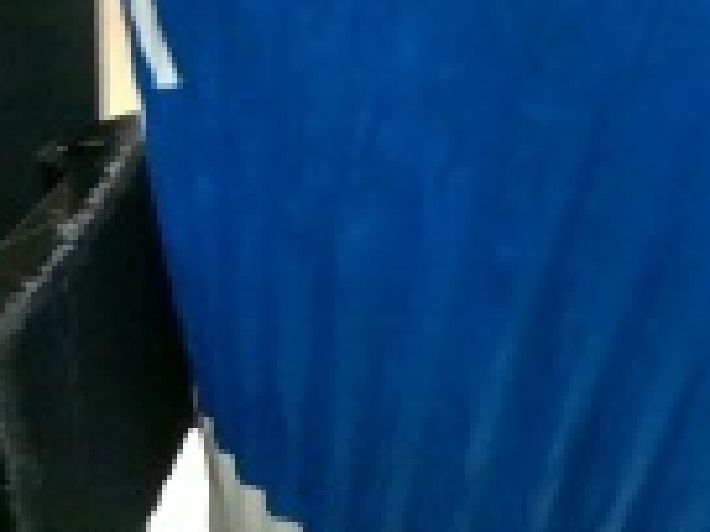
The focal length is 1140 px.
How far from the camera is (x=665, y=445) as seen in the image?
0.212ft

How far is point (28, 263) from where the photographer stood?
3.24 inches

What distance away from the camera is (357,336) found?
0.070 meters

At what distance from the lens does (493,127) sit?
60 mm

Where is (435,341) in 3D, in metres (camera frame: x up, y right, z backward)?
(-0.004, 0.005, -0.067)

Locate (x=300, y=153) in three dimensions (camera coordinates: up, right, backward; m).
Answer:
(0.006, -0.003, -0.066)

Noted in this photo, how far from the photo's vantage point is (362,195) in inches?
2.57

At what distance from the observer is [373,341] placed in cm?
7.0

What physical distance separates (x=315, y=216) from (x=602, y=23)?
2.1cm

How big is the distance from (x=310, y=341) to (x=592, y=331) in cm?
1.9

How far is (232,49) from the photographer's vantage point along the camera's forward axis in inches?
2.62

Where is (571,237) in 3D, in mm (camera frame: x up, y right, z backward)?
(2, 12, -61)

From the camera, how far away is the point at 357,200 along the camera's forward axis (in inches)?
2.58

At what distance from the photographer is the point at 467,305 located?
65 millimetres
